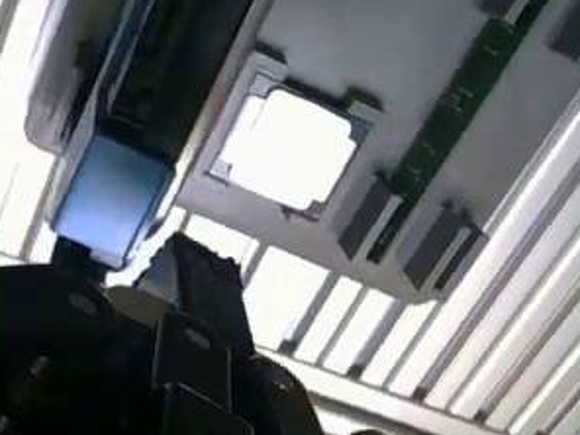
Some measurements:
How much further from the camera does the surface at x=234, y=116 appear to be than the surface at x=140, y=75, in cm?
roughly 14.7 cm
How much further from the camera does the surface at x=16, y=230 appear to be than the surface at x=144, y=369, in cm?
roughly 22.8 cm
How much further from the camera does the surface at x=504, y=271 appear to be than the surface at x=149, y=169, in cm?
roughly 21.8 cm
So how far away from us is the surface at x=238, y=341 in this picture, in cm?
roughly 13.5 cm
